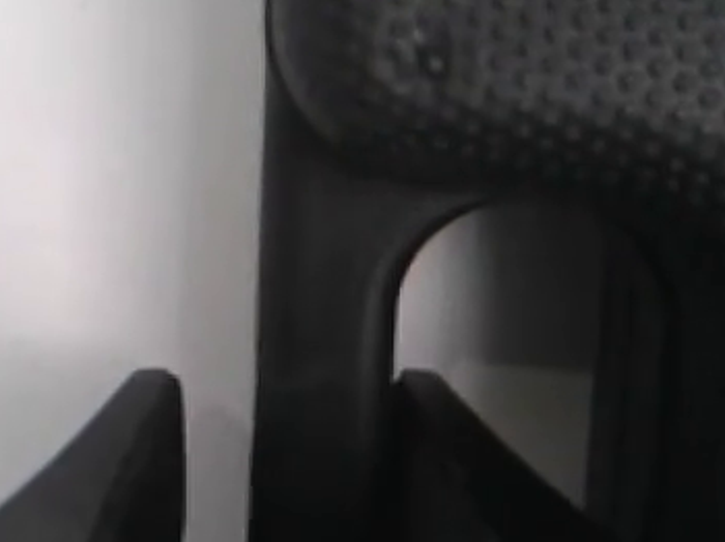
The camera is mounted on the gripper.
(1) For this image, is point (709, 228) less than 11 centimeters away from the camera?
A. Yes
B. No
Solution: A. Yes
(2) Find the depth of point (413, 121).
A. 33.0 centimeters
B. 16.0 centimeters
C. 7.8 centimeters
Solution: C. 7.8 centimeters
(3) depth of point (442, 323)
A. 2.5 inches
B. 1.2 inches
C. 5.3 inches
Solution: C. 5.3 inches
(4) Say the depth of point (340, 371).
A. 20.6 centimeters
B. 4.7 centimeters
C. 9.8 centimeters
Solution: C. 9.8 centimeters
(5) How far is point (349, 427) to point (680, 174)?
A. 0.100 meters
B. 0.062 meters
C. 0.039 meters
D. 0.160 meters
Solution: C. 0.039 meters
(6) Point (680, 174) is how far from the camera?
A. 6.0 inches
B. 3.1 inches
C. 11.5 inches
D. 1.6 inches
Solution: B. 3.1 inches
